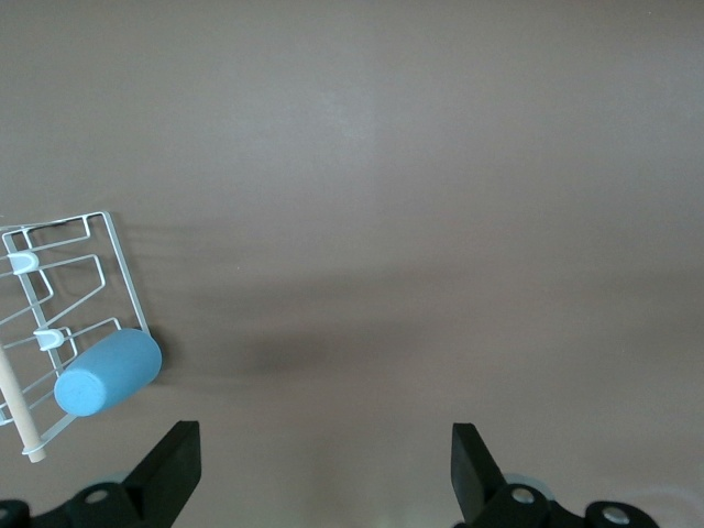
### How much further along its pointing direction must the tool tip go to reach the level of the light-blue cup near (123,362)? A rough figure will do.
32 cm

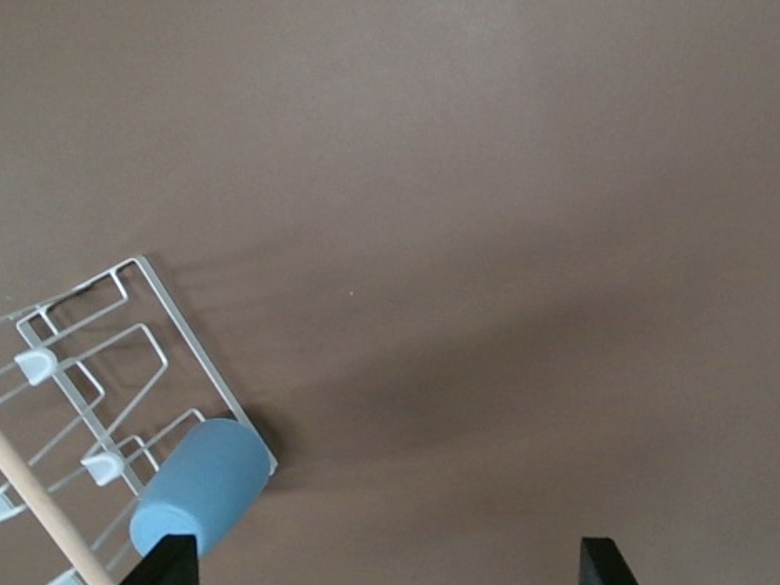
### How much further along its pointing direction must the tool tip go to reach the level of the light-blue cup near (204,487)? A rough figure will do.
29 cm

